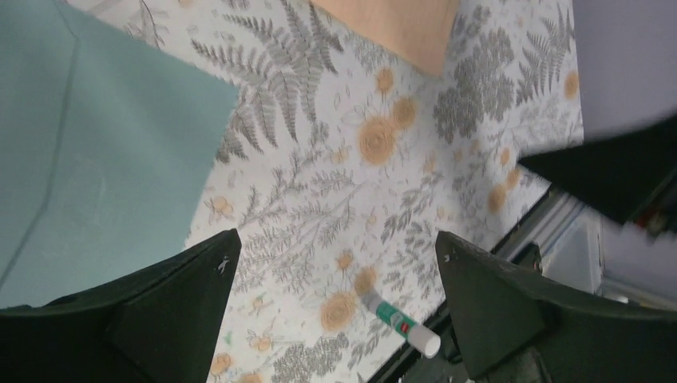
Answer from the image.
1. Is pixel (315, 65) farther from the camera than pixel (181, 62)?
Yes
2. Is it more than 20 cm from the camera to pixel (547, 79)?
Yes
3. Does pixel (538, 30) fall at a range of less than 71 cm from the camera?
Yes
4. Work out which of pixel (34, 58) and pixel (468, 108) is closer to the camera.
Pixel (34, 58)
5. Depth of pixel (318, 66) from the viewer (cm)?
27.8 cm
